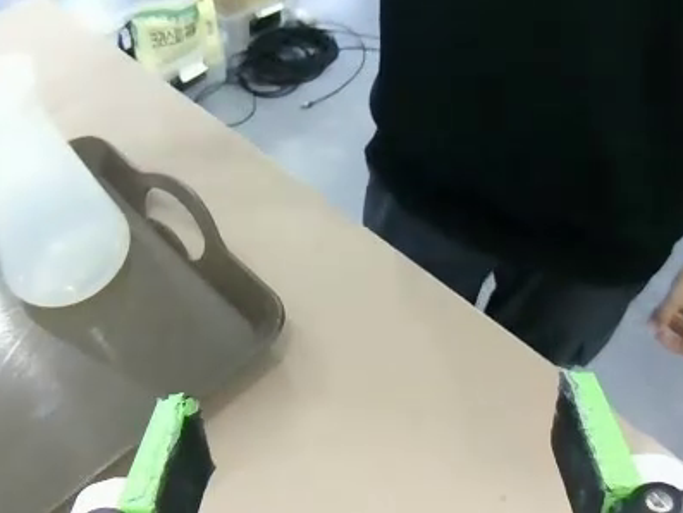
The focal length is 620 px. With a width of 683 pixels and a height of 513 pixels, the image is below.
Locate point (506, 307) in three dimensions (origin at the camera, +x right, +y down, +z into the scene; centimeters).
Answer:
(18.3, 5.7, 67.7)

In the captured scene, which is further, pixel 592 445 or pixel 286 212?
pixel 286 212

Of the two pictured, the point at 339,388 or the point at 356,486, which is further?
the point at 339,388

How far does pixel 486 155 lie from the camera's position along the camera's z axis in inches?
19.66

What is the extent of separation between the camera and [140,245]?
467mm

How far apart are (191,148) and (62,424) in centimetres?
27.4

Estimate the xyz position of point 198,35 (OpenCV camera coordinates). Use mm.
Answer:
(-460, -703, 1878)

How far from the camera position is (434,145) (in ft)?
1.740

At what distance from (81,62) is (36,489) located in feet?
1.620

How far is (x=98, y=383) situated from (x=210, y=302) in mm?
97

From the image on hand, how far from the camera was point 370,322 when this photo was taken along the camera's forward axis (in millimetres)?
425

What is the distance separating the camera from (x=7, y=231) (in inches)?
14.88

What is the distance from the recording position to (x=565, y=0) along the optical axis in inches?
14.38

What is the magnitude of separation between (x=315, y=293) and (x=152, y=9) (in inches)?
65.32

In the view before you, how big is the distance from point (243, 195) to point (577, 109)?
270 mm

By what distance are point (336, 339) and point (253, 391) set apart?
0.066 m

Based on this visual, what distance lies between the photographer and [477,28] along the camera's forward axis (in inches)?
16.50

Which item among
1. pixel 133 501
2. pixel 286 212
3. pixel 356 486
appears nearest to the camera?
pixel 133 501

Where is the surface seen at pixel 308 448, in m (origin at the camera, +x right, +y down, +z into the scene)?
(-0.020, 0.116, 0.366)

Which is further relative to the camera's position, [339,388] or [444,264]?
[444,264]

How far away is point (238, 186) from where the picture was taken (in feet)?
1.682

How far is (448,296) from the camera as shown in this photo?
17.16 inches

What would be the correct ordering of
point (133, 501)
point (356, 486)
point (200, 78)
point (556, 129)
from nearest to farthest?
point (133, 501)
point (356, 486)
point (556, 129)
point (200, 78)
